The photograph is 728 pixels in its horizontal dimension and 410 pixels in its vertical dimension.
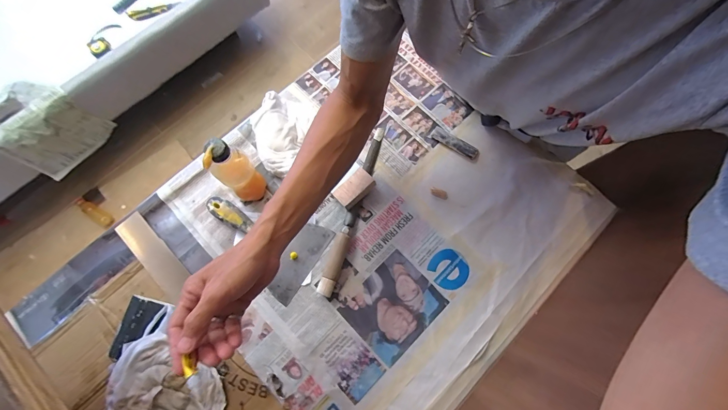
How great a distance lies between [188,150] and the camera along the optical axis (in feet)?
5.060

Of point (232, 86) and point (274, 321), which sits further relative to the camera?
point (232, 86)

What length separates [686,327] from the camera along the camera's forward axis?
13.2 centimetres

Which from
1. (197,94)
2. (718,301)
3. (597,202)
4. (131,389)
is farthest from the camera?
(197,94)

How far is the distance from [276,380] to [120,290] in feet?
0.988

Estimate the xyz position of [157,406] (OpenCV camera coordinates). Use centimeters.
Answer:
(-30.3, 29.6, 45.5)

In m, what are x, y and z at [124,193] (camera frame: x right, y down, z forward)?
(-1.084, -0.050, 1.404)

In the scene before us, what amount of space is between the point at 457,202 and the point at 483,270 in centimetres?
12.7

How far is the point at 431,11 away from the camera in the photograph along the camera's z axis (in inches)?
10.55

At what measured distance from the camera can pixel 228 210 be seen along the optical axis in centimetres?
53.0

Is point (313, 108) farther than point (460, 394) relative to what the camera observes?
Yes

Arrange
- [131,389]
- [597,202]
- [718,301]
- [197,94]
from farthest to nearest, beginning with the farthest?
[197,94] → [597,202] → [131,389] → [718,301]

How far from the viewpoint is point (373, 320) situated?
0.503 metres

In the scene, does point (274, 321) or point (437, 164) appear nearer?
point (274, 321)

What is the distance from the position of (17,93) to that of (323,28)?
4.448 feet

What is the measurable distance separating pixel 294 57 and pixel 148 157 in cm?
89.0

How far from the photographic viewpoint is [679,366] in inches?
5.08

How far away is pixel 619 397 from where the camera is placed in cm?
14.9

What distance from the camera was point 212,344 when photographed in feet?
1.044

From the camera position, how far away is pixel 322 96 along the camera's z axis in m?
0.622

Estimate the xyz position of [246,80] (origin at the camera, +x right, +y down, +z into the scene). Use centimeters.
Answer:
(-61.0, -64.8, 161.2)

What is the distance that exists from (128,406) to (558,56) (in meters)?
0.655

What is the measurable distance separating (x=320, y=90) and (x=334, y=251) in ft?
1.074
